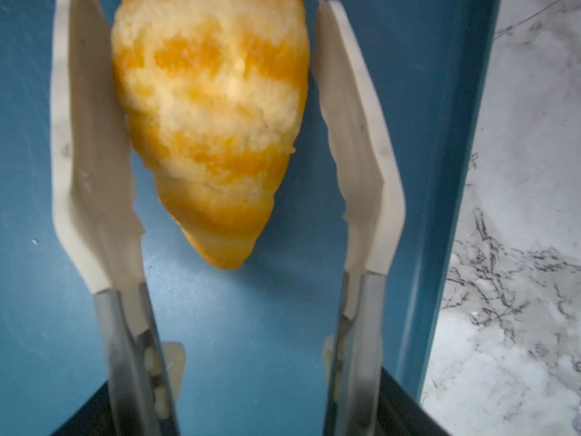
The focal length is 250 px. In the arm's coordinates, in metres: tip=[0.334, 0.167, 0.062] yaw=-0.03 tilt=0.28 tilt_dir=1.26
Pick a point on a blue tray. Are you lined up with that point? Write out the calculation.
Blue tray: pixel (2, 319)
Going straight down, the gripper lands at: (244, 292)
Error right in the picture ≈ -0.128 m
Error up in the picture ≈ -0.012 m
Picture right, in the arm's axes = (cos(yaw), sin(yaw)) = (cos(-0.03), sin(-0.03)) = (1.000, -0.030)
Picture up, in the arm's axes = (-sin(yaw), cos(yaw)) = (0.030, 1.000)
Move = error right * picture right + error up * picture up = -0.128 * (1.000, -0.030) + (-0.012) * (0.030, 1.000) = (-0.128, -0.008) m
Target = tip + move = (0.334, 0.167) + (-0.128, -0.008) = (0.206, 0.159) m
Length of the move = sqrt((-0.128)^2 + (-0.008)^2) = 0.128 m
Lined up (within 0.02 m)? 0.128 >= 0.02, so no
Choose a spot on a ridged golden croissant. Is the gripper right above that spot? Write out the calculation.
Ridged golden croissant: pixel (210, 57)
Going straight down, the gripper lands at: (244, 292)
Error right in the picture ≈ -0.012 m
Error up in the picture ≈ 0.093 m
Picture right, in the arm's axes = (cos(yaw), sin(yaw)) = (cos(-0.03), sin(-0.03)) = (1.000, -0.030)
Picture up, in the arm's axes = (-sin(yaw), cos(yaw)) = (0.030, 1.000)
Move = error right * picture right + error up * picture up = -0.012 * (1.000, -0.030) + 0.093 * (0.030, 1.000) = (-0.009, 0.093) m
Target = tip + move = (0.334, 0.167) + (-0.009, 0.093) = (0.325, 0.260) m
Length of the move = sqrt((-0.009)^2 + 0.093^2) = 0.093 m
Lined up (within 0.02 m)? 0.093 >= 0.02, so no
